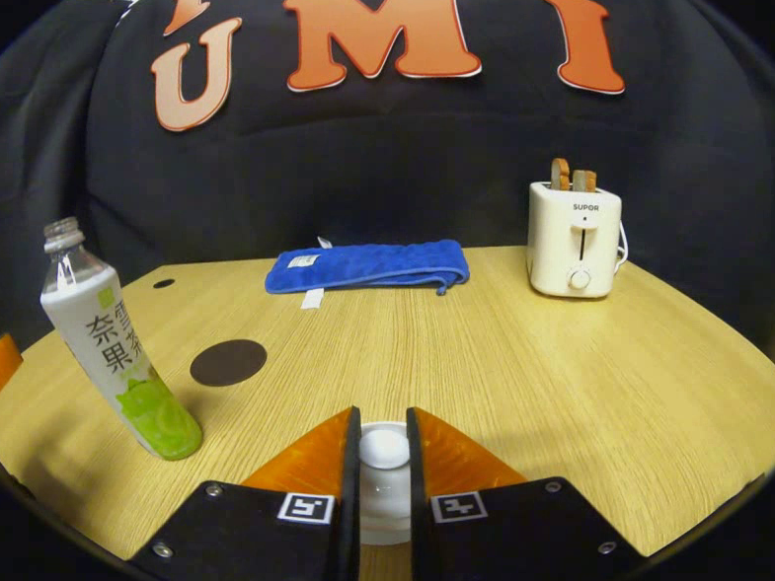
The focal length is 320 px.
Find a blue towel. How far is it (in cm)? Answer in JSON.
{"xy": [348, 266], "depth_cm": 52.9}
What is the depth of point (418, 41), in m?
0.426
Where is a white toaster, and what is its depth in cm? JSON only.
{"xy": [576, 217], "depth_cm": 34.5}
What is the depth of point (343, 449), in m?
0.106
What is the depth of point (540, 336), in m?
0.320
